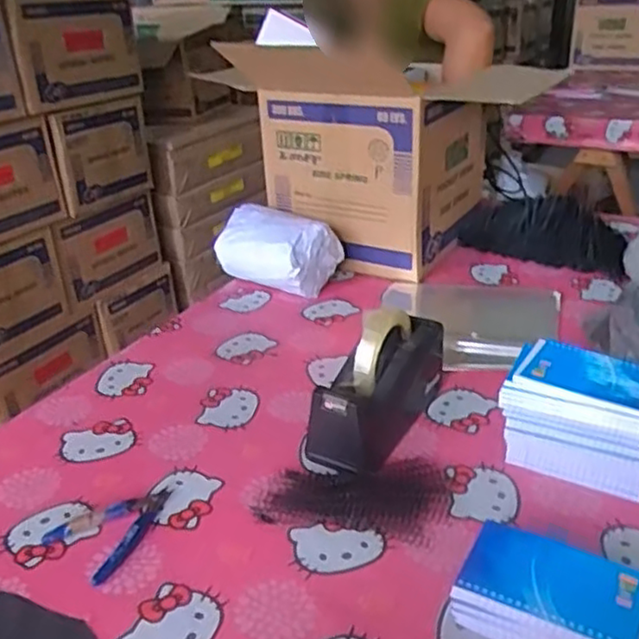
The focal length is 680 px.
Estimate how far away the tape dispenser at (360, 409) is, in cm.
74.8
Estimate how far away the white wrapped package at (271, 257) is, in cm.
111.7
